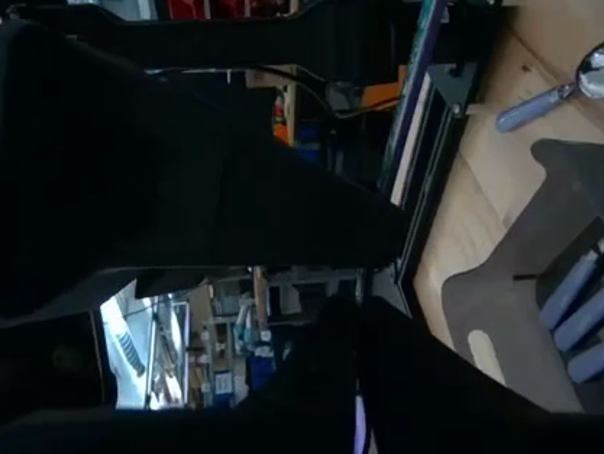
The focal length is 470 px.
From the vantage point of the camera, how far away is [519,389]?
0.343 metres

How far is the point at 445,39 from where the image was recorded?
44.3 centimetres

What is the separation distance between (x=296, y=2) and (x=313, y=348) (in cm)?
261.3

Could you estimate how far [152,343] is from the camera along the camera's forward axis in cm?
416.4

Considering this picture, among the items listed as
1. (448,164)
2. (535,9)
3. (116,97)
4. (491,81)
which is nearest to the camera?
(116,97)

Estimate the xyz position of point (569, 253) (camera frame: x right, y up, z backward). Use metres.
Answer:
(0.200, -0.019, -0.339)

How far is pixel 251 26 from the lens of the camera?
0.414m

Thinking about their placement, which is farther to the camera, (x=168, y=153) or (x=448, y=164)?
(x=448, y=164)

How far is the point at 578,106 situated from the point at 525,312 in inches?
6.52

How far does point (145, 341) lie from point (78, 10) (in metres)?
4.121

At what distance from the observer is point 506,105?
0.416m

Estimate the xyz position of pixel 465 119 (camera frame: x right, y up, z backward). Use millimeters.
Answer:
(172, 113, -487)

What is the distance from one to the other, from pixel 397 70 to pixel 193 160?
15.18 inches

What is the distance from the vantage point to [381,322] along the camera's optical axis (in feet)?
0.283

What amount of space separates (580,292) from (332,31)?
287 millimetres

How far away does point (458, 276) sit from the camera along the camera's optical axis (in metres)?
0.380

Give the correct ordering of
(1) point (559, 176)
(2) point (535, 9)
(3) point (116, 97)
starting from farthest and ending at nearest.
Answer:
(2) point (535, 9), (1) point (559, 176), (3) point (116, 97)

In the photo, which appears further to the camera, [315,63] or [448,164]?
[448,164]

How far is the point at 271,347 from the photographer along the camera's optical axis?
420.5 centimetres

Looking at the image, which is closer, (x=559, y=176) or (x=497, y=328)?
(x=559, y=176)

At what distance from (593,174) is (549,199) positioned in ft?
0.207

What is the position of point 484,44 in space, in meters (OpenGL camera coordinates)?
(0.168, 0.167, -0.425)

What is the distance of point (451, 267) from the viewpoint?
0.551 meters
